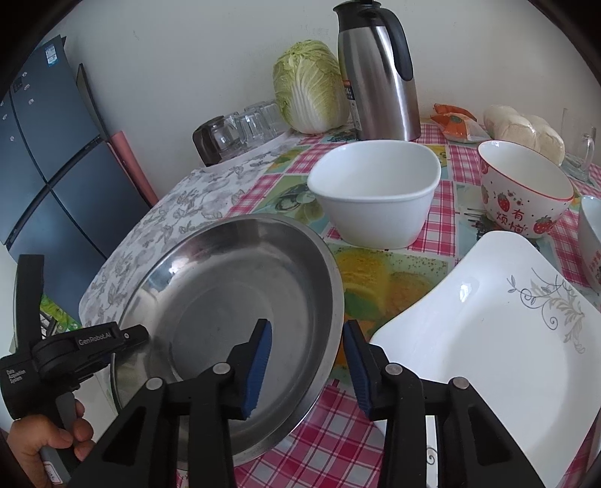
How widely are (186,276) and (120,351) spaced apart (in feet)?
0.348

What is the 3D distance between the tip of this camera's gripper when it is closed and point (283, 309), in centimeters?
4.7

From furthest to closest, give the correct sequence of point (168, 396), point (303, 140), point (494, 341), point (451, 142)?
point (303, 140), point (451, 142), point (494, 341), point (168, 396)

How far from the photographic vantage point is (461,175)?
0.737 feet

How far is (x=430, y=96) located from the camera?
0.363 meters

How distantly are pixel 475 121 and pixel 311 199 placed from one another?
0.379 m

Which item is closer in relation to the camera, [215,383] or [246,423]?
[215,383]

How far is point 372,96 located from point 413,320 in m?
0.344

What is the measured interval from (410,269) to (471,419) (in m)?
0.133

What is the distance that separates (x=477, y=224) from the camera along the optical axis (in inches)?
6.85

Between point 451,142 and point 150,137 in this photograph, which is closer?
point 451,142

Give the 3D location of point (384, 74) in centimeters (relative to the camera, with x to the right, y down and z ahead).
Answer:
(12.1, -28.9, 24.7)

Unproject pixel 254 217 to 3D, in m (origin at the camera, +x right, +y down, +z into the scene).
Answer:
(-0.048, -0.045, 0.210)

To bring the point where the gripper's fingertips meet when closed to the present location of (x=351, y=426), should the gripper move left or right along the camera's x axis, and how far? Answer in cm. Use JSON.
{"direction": "right", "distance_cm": 2.6}

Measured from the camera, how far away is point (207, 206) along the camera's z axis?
0.353m

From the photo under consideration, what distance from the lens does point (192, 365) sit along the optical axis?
0.532ft

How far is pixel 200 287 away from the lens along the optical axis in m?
0.209

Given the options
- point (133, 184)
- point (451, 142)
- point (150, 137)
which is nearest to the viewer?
point (451, 142)

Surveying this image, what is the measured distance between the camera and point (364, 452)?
0.313 feet

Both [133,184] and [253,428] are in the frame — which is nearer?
[253,428]

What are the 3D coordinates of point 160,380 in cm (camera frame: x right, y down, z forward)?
(-5.3, 4.2, 6.4)

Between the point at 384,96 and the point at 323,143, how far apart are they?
0.155 meters

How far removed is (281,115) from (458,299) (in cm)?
47.5

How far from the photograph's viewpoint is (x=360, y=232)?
0.177 m

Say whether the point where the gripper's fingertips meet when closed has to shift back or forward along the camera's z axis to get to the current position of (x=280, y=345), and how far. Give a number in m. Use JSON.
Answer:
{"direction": "forward", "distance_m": 0.027}

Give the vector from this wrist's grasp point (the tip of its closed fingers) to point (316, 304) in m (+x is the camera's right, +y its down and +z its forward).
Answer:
(0.007, -0.009, 0.028)

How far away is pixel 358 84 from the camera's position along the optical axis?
0.277m
